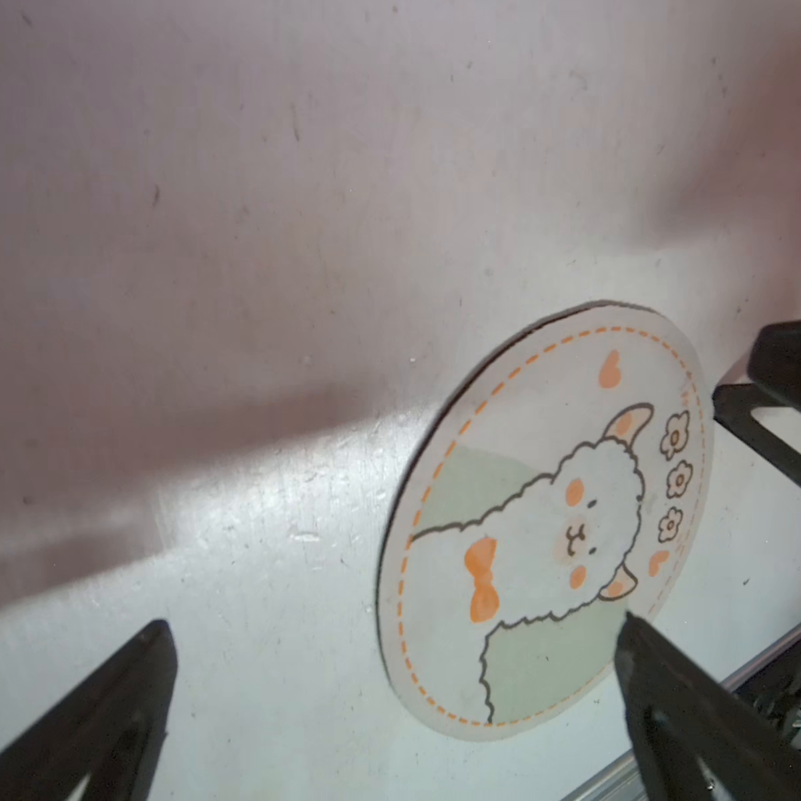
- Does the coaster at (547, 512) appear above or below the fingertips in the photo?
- above
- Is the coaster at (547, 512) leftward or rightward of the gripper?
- right
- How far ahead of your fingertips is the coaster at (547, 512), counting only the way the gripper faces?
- 0.074 metres
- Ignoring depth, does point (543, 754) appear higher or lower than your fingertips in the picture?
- lower
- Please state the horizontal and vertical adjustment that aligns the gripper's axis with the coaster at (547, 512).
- right: 0.062 metres, down: 0.029 metres
